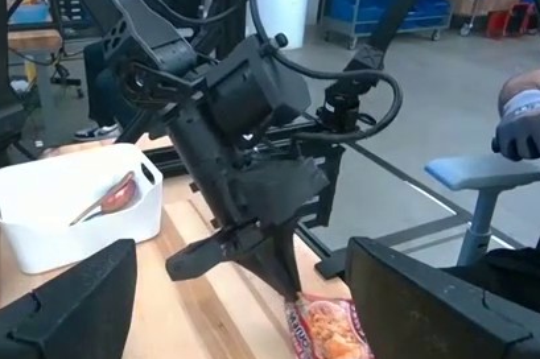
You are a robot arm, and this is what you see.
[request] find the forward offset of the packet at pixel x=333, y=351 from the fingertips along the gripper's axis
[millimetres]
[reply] 195 mm.
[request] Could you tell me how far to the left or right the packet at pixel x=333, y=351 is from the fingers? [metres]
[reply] 0.09 m right.
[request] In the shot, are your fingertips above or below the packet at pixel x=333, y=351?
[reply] Above.
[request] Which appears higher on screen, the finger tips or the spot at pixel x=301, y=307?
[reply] The finger tips.
